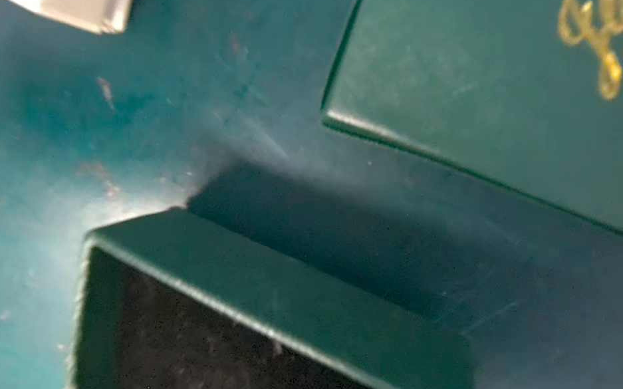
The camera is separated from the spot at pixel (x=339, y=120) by 94 millimeters.
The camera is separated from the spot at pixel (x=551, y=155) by 87 millimeters.
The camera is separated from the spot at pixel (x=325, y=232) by 116 millimeters.
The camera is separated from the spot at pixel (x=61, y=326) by 134 millimeters.
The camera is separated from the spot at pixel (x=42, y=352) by 136 millimeters.
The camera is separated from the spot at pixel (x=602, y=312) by 106 millimeters.
